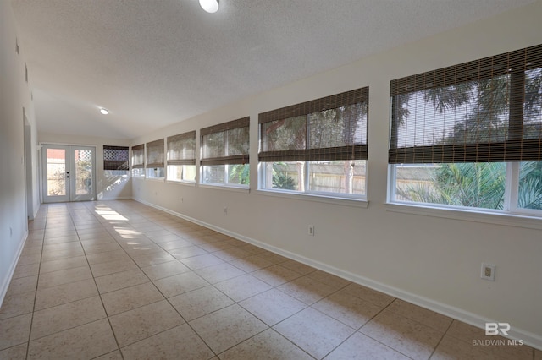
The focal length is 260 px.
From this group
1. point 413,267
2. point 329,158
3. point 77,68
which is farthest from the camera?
point 77,68

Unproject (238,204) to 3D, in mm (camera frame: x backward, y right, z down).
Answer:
(-4367, -555, 425)

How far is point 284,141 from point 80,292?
281cm

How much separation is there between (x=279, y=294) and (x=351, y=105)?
211cm

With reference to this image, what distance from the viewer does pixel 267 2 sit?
2.26m

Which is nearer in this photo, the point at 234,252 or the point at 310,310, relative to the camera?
the point at 310,310

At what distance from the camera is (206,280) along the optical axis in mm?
2762

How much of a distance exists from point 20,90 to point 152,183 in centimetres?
439

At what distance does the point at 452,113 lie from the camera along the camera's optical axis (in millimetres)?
2139

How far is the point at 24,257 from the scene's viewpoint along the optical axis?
3367 mm

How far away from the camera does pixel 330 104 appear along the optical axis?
2.97m

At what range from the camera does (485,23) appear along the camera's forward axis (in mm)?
1956

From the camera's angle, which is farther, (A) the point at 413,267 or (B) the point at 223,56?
(B) the point at 223,56

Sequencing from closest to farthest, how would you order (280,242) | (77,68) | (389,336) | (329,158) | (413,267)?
(389,336) → (413,267) → (329,158) → (280,242) → (77,68)

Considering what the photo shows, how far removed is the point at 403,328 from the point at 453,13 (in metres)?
2.46

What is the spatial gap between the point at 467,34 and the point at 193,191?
5114mm

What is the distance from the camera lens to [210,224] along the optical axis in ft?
16.7

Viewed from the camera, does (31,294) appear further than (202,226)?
No

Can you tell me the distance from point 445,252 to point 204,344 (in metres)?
2.03

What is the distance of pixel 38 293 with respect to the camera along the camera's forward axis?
2.43 metres

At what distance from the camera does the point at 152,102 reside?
529cm

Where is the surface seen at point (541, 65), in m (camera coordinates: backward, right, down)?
(-1.74, 1.84, -0.78)

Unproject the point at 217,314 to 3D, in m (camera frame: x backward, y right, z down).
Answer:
(-2.13, -0.45, 1.12)
